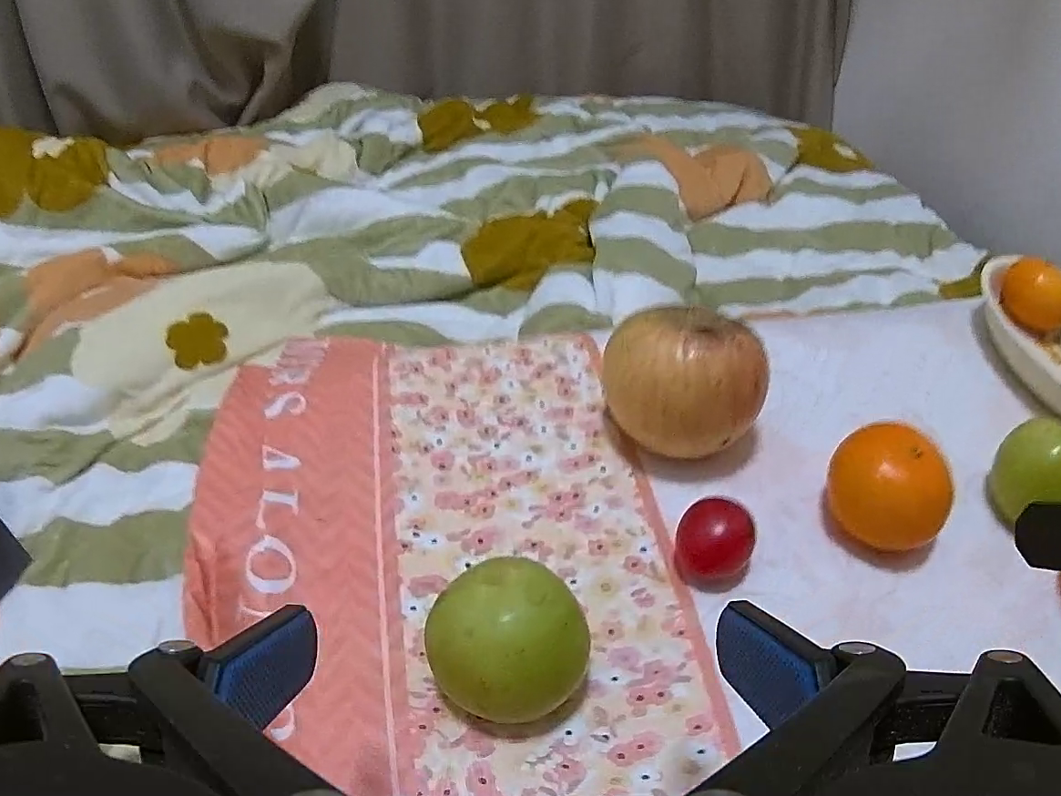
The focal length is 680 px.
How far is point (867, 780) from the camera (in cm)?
6.1
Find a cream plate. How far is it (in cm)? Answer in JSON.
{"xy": [1052, 380], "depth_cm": 30.4}
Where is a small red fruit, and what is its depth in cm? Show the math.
Location: (718, 532)
Endpoints: (715, 497), (715, 581)
Apparent size = 581 - 497 = 84 px
True size ~ 3.1 cm
Distance from the camera = focal length * true size / apparent size = 680 * 3.1 / 84 = 25.1 cm
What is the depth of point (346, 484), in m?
0.283
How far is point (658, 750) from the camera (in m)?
0.208
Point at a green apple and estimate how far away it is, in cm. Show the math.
Location: (505, 630)
Endpoints: (468, 570), (546, 714)
Apparent size = sqrt((546 - 468)**2 + (714 - 570)**2) = 164 px
True size ~ 5.1 cm
Distance from the camera = focal length * true size / apparent size = 680 * 5.1 / 164 = 21.1 cm
